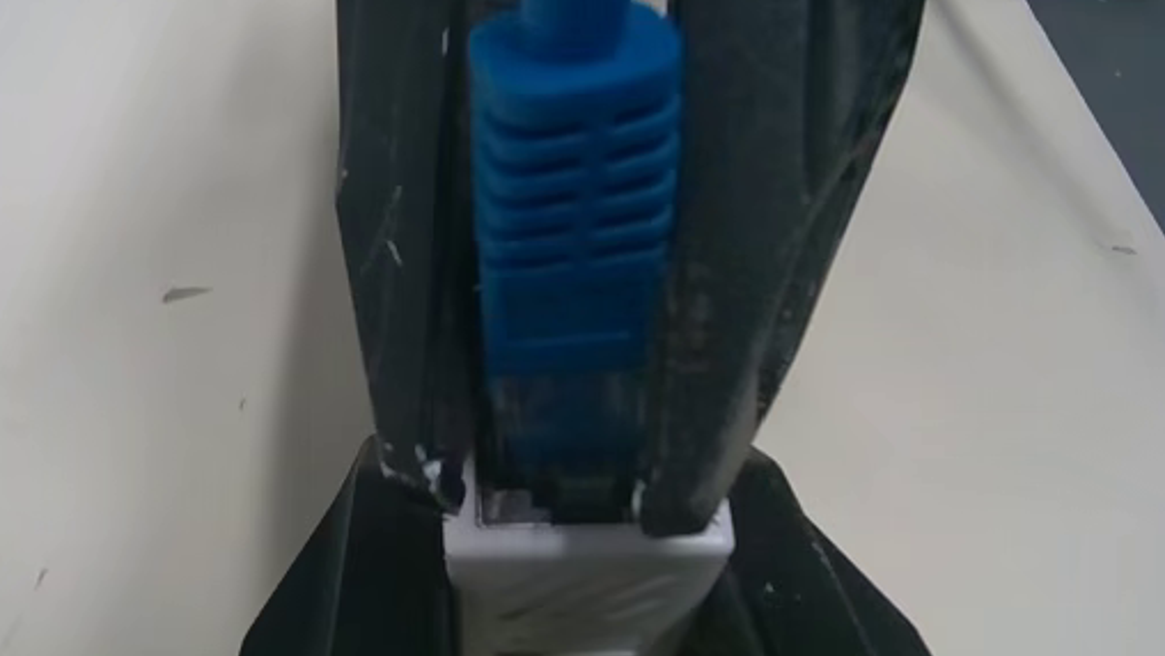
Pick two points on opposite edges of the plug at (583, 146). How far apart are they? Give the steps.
Real size ≈ 1.3 cm
Edge pixels: (471, 146), (679, 146)
Size in pixels = 679 - 471 = 208 px
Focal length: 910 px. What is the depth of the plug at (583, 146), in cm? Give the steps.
Depth = focal length * real size / size in pixels = 910 * 1.3 / 208 = 5.7 cm
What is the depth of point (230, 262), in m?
0.148
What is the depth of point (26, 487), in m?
0.121
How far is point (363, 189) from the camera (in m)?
0.063
